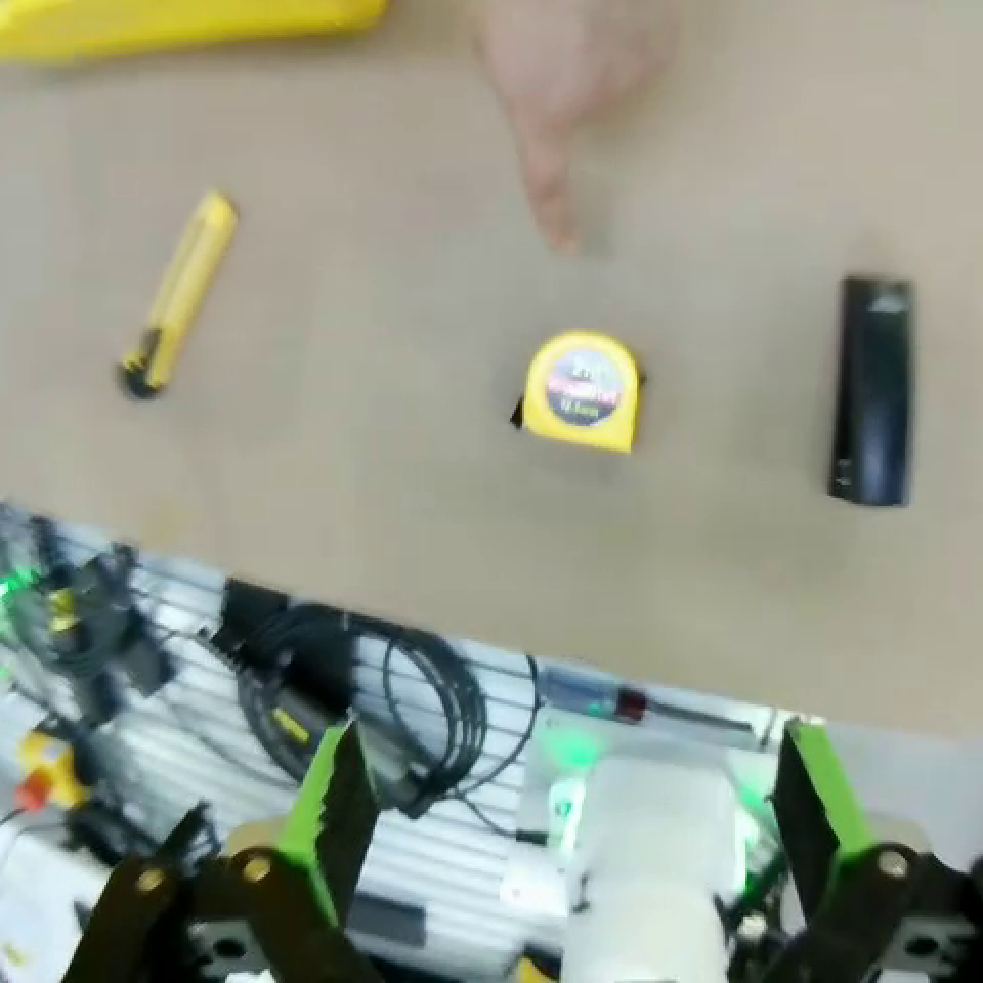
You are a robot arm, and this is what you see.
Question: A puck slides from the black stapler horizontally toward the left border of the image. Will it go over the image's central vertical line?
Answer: yes

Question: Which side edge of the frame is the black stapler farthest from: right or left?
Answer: left

